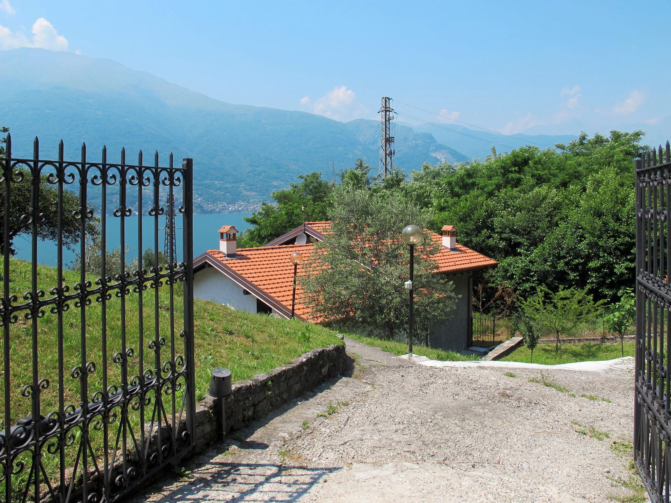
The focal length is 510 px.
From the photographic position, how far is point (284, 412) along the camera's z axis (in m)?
6.02

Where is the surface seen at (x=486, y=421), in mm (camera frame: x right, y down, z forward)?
(1858, 2088, 6262)

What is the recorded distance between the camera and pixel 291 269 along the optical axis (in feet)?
58.4

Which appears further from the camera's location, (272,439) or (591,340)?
(591,340)

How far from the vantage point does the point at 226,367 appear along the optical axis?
6.11m

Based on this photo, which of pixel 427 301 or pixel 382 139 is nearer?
pixel 427 301

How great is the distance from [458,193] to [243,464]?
30.0 m

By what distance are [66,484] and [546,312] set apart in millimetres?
17993

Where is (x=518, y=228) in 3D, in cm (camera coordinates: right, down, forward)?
(918, -114, 2555)

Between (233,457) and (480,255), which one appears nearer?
(233,457)

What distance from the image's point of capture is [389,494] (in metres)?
4.23

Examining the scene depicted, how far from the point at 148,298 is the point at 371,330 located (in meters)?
7.85

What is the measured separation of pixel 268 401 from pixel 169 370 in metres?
1.89

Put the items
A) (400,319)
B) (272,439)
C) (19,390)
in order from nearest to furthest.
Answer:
(19,390) < (272,439) < (400,319)

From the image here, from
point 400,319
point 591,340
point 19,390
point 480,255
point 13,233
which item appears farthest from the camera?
point 480,255

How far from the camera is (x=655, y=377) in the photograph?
3.97 metres

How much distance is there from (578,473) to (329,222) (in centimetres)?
1402

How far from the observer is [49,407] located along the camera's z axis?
4254 mm

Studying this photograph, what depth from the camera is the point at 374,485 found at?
14.4 ft

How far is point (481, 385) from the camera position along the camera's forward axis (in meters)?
8.05

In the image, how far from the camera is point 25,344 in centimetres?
524

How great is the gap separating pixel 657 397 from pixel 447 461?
1977mm

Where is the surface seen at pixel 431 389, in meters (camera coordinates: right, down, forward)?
(1.44, 2.08, 7.66)
